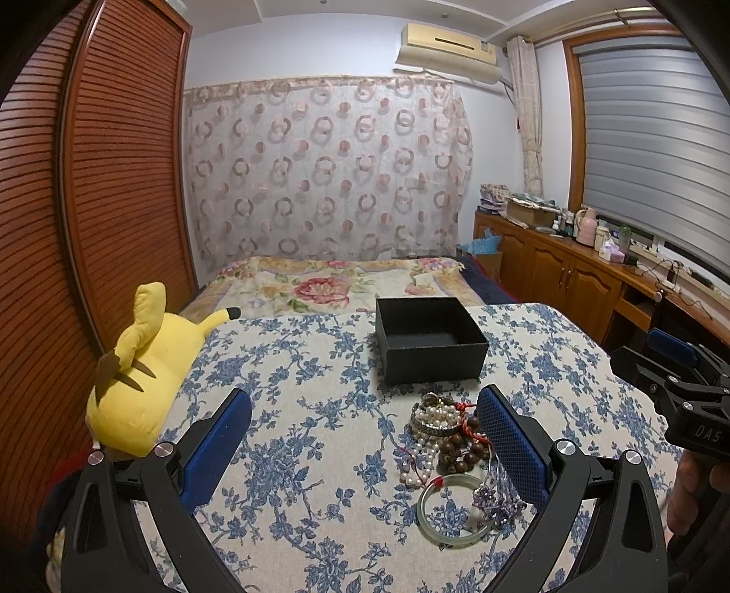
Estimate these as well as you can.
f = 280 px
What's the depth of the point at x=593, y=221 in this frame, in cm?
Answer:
125.1 centimetres
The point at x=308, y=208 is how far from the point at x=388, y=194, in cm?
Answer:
63.6 centimetres
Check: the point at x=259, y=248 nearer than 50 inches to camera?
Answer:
no
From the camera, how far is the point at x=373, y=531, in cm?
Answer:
17.7 centimetres
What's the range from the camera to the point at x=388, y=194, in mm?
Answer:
2087 millimetres
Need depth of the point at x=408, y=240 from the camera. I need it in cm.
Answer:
227.7 centimetres
